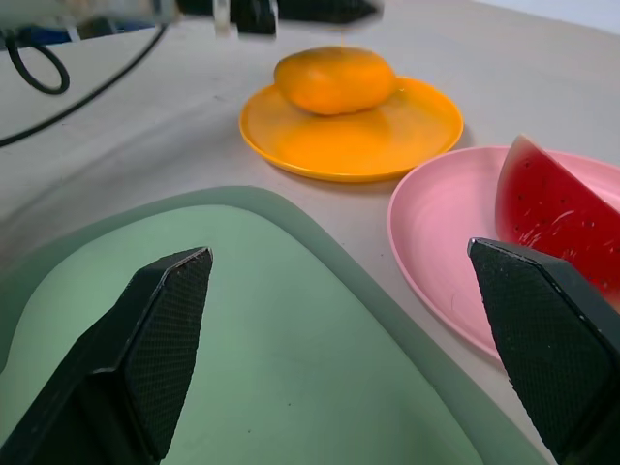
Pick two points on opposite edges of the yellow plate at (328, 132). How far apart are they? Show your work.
Actual span: about 18.8 cm
Edges: (244, 138), (462, 125)
Span in the image = sqrt((462 - 244)^2 + (138 - 125)^2) = 218 px
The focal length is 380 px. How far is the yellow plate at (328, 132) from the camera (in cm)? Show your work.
Depth = focal length * actual span / span in the image = 380 * 18.8 / 218 = 32.8 cm
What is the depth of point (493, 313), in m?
0.091
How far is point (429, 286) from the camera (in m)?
0.217
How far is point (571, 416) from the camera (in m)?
0.064
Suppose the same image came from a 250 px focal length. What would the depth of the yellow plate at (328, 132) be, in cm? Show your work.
Depth = focal length * actual span / span in the image = 250 * 18.8 / 218 = 21.6 cm
